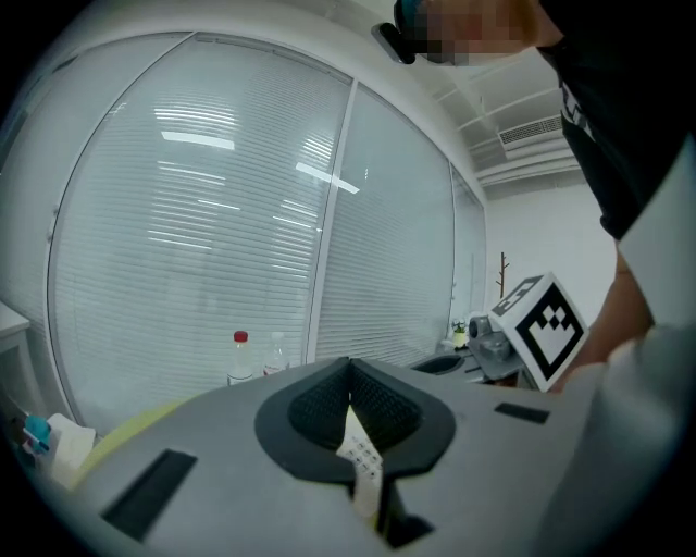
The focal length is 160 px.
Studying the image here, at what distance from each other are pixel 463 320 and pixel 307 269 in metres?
1.161

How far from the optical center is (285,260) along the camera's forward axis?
1.816ft

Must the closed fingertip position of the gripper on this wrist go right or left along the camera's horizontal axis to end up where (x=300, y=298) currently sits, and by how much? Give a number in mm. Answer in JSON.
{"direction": "left", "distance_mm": 182}

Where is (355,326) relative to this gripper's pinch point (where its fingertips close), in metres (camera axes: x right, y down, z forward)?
(0.021, 0.158, 0.580)

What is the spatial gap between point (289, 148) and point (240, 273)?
20.44 inches

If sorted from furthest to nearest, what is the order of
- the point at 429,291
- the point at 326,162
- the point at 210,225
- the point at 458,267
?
the point at 458,267
the point at 429,291
the point at 326,162
the point at 210,225

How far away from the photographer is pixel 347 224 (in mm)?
665

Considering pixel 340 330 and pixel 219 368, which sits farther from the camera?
pixel 340 330

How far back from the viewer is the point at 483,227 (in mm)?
1750

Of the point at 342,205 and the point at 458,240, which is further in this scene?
the point at 458,240

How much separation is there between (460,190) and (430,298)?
1.241m

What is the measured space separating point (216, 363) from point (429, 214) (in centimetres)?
133.8

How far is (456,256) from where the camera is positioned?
1.212 metres

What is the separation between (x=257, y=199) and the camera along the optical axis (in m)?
0.492

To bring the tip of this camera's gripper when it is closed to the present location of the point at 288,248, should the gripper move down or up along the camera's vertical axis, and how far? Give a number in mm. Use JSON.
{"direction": "up", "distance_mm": 158}

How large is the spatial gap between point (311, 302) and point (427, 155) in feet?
4.574

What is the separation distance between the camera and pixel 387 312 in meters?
0.791

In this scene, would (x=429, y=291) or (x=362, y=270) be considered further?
(x=429, y=291)

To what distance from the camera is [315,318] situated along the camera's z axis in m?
0.573

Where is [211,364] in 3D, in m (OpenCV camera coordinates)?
(-0.457, 0.291, 0.415)

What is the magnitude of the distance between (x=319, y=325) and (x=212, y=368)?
0.411 m

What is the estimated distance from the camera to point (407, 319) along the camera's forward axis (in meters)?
0.875

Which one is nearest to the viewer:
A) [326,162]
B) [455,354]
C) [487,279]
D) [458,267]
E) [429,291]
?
[455,354]

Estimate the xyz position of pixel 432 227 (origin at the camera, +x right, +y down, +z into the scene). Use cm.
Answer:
(56.6, -33.9, 101.1)

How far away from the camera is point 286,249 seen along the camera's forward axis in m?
0.553

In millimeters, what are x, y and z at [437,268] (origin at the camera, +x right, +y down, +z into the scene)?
(613, -68, 1044)

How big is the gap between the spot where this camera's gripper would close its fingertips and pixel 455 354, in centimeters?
12.2
